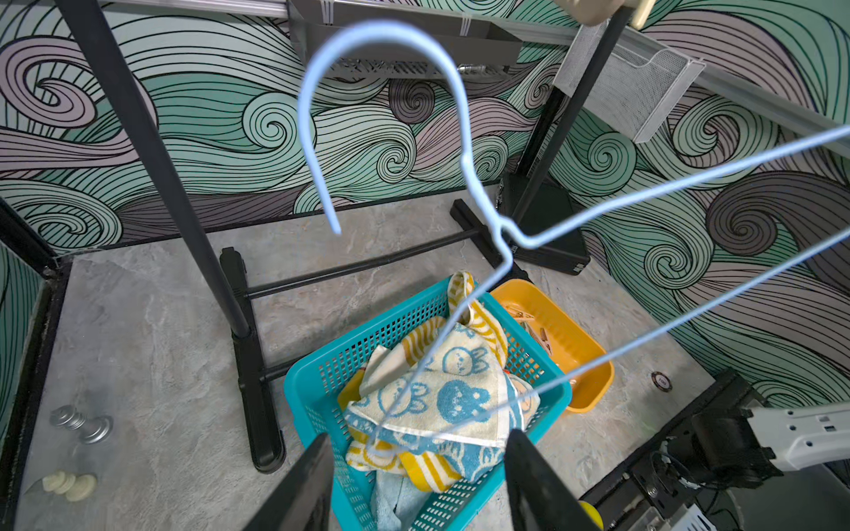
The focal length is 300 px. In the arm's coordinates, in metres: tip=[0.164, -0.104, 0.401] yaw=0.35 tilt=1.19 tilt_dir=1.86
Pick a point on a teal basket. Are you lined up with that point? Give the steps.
Teal basket: pixel (320, 375)
Spot straight below the gripper: (370, 521)
Gap right in the picture ≈ -0.091 m
Gap up in the picture ≈ 0.153 m
Picture right, in the arm's axes = (cos(yaw), sin(yaw)) = (cos(0.35), sin(0.35)) = (0.939, 0.343)
Picture up, in the arm's axes = (-sin(yaw), cos(yaw)) = (-0.343, 0.939)
Move = gap right × picture right + gap up × picture up = -0.091 × (0.939, 0.343) + 0.153 × (-0.343, 0.939) = (-0.138, 0.112) m
Goal = tip + move = (0.164, -0.104) + (-0.138, 0.112) = (0.026, 0.008) m
Distance to move = √((-0.138)² + 0.112²) = 0.178 m
Lined up (within 0.02 m)? 0.178 ≥ 0.02, so no
